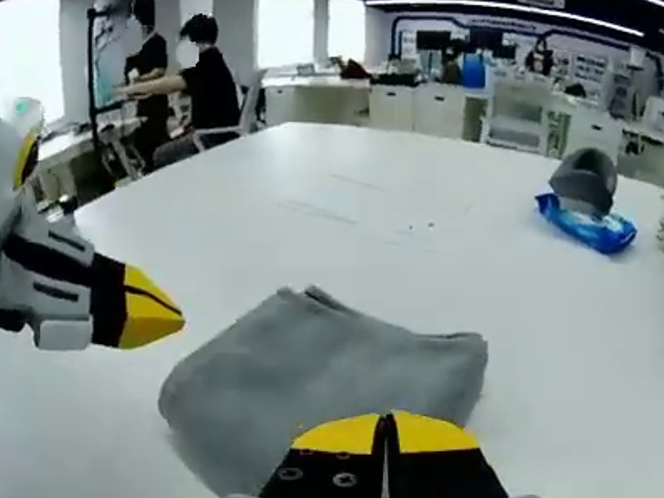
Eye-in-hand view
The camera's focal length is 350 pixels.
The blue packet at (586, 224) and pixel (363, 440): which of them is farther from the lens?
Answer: The blue packet at (586, 224) is the farther one.
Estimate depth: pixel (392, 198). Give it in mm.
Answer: 577 mm, roughly.
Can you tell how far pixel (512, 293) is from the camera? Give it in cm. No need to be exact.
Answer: Depth: 34 cm.
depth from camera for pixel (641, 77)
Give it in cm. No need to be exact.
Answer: Close to 359 cm.
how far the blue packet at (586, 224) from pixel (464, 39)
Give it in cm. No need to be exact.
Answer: ~598 cm
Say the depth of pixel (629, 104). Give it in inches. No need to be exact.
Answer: Maybe 84 in.
